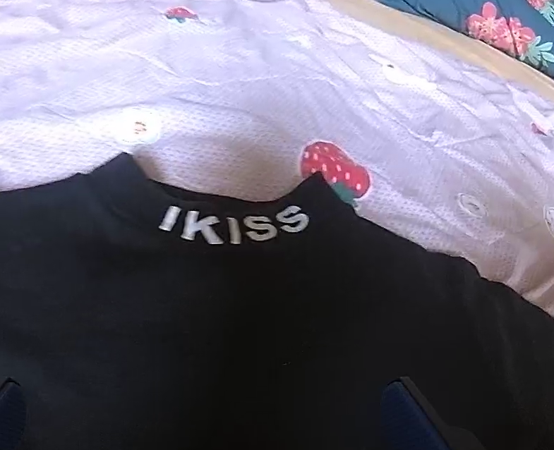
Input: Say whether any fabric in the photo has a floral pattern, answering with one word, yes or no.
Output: Yes
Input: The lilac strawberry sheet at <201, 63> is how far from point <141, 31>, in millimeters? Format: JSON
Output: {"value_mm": 76}
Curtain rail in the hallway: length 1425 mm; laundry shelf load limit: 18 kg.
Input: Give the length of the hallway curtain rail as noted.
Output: 1425 mm
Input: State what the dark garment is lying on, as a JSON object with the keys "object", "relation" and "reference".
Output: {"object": "black top", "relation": "on", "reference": "strawberry-print sheet"}
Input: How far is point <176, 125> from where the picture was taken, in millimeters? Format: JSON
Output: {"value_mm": 317}
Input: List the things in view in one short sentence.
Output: A black top with white lettering lies on a pale strawberry-print sheet, with a teal floral fabric in the corner and dark gripper tips at the bottom.
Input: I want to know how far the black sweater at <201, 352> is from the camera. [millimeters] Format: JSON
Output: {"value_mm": 201}
